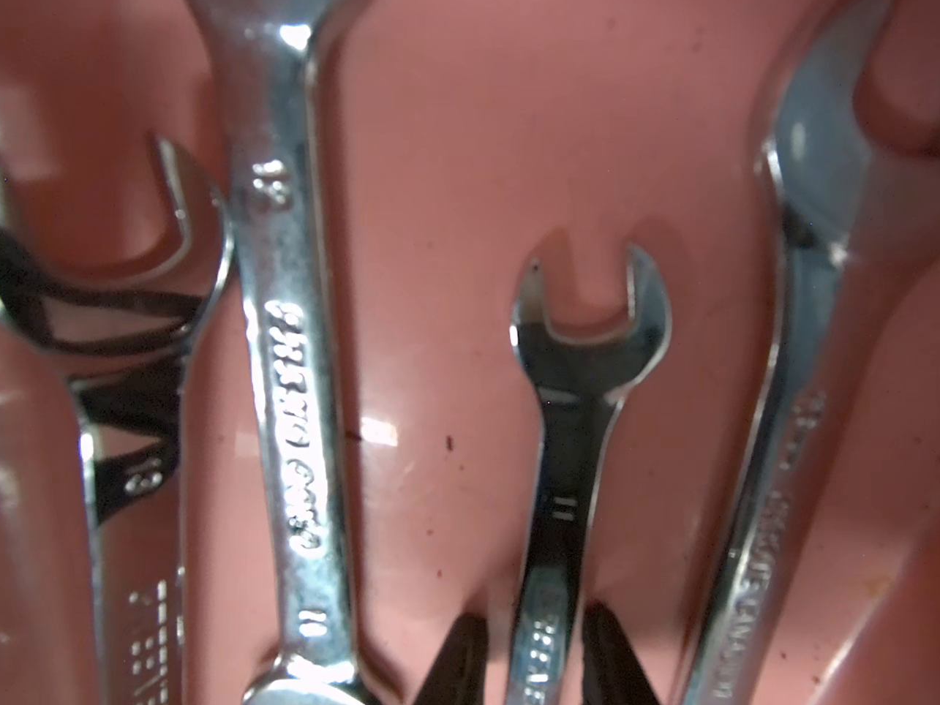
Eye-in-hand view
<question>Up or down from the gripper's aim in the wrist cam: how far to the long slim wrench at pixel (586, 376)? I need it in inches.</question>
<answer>You need 2.1 inches up.</answer>
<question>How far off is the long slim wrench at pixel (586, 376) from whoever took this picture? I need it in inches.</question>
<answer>The depth is 2.9 inches.</answer>
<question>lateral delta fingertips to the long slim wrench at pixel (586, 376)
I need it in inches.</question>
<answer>Estimate: 0.4 inches right.</answer>
